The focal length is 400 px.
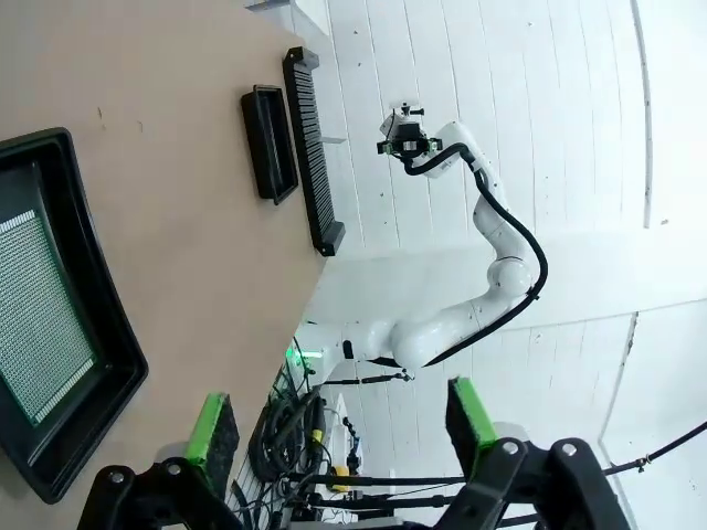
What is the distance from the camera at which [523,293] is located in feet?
3.17

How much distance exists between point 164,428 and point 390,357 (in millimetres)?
838

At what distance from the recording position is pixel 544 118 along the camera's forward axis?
5.799ft

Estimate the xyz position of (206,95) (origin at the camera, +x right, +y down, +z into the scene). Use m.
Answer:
(-0.178, -0.213, 0.434)

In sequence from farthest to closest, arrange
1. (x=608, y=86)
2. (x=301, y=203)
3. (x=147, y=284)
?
(x=608, y=86), (x=301, y=203), (x=147, y=284)

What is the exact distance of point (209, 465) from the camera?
10.3cm

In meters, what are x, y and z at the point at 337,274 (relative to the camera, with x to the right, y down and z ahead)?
(-0.078, 0.024, 2.155)

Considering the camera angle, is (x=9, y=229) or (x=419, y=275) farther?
(x=419, y=275)

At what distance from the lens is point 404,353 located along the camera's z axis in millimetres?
1031

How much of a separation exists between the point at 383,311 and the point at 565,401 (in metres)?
1.41

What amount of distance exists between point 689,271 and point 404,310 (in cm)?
184.1

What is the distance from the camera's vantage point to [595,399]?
7.452 feet

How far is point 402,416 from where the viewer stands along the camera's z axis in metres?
2.52

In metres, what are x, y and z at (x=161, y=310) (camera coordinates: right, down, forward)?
(-0.174, 0.037, 0.336)

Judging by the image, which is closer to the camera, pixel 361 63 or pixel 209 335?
pixel 209 335

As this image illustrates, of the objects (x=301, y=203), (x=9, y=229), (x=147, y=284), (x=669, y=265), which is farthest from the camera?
(x=669, y=265)

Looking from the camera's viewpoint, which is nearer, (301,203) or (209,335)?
(209,335)

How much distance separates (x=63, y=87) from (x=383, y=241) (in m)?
1.93

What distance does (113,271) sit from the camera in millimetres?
275

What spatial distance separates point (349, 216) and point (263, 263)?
4.941ft

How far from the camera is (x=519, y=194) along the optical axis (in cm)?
192.5

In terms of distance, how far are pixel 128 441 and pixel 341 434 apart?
3.525 ft

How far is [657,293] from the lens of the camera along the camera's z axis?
1.90 meters
